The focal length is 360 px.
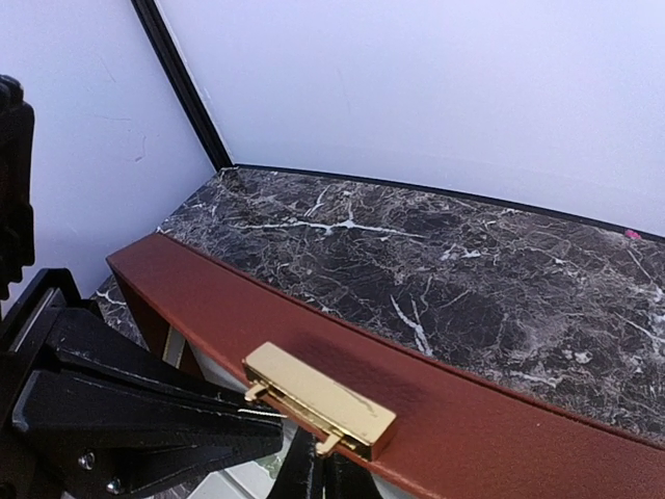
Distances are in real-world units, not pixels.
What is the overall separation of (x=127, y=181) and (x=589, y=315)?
71.4 centimetres

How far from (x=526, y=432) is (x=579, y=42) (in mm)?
357

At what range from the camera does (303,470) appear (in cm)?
6.6

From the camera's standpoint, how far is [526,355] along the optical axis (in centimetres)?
26.0

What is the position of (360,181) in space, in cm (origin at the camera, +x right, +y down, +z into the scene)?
(5.5, -10.2, 52.0)

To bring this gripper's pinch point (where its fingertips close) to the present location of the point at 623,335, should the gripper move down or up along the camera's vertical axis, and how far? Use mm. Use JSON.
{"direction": "down", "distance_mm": 24}

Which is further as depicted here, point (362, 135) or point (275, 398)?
point (362, 135)

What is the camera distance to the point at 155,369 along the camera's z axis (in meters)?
0.095

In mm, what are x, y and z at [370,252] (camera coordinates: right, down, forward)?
(54, 2, 402)

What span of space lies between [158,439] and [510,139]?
422mm

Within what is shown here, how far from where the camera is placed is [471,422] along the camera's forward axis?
0.069 metres

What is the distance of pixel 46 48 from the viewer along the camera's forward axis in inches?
15.44

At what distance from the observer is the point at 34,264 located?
465mm

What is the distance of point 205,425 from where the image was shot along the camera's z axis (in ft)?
0.294

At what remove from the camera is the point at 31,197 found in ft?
1.452

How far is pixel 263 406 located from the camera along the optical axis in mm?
102

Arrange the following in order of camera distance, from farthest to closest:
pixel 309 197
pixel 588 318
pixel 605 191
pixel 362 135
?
1. pixel 309 197
2. pixel 362 135
3. pixel 605 191
4. pixel 588 318

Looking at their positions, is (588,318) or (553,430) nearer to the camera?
(553,430)

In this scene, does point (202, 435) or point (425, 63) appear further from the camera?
point (425, 63)

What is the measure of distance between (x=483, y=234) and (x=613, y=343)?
18.6 centimetres

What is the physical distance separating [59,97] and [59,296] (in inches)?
21.24

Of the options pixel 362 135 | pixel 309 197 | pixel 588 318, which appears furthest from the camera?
pixel 309 197

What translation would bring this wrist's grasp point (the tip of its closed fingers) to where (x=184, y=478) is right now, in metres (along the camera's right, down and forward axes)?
(-0.048, 0.027, 0.006)

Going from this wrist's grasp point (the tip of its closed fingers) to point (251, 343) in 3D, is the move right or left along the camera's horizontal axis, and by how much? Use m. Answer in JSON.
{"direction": "left", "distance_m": 0.020}

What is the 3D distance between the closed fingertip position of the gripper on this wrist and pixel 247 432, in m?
0.023

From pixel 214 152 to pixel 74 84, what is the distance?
325 millimetres

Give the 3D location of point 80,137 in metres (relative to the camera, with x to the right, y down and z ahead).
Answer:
(-0.414, -0.192, 0.491)
